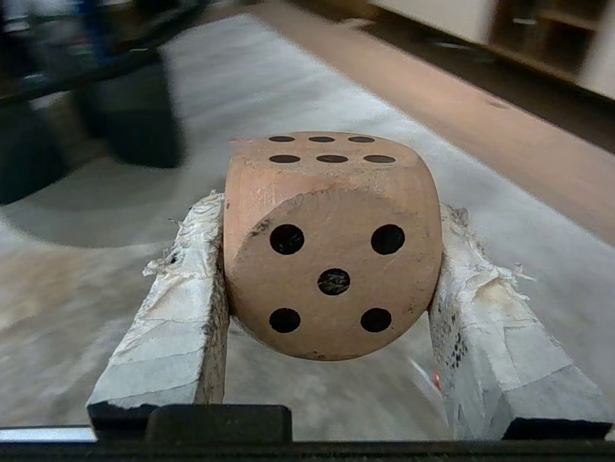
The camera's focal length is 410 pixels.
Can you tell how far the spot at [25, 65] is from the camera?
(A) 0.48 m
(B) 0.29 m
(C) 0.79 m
(C)
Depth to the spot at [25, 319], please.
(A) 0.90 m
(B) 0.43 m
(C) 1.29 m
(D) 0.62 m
(A)
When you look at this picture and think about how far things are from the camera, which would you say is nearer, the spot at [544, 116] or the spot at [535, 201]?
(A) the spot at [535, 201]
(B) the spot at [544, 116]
(A)
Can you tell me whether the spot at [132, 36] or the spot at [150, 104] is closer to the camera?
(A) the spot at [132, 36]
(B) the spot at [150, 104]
(A)
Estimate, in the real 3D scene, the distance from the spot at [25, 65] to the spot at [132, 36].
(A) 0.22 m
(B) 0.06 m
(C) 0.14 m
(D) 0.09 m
(A)
